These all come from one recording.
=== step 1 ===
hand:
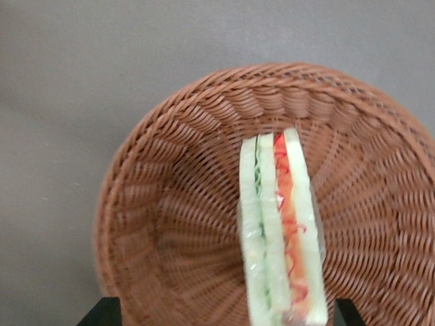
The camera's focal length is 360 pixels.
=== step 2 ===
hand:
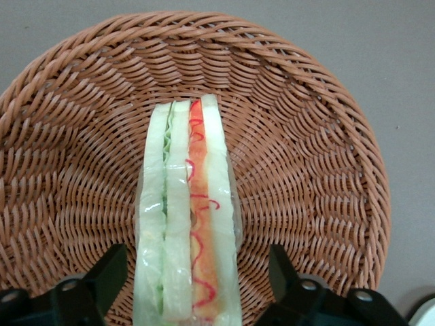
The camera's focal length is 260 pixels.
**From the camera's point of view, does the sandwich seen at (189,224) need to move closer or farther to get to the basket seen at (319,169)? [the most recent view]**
farther

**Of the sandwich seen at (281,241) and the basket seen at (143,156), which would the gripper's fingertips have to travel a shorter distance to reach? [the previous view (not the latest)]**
the sandwich

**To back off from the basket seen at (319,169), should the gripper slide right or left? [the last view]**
left

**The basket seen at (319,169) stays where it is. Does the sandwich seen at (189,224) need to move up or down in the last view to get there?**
up

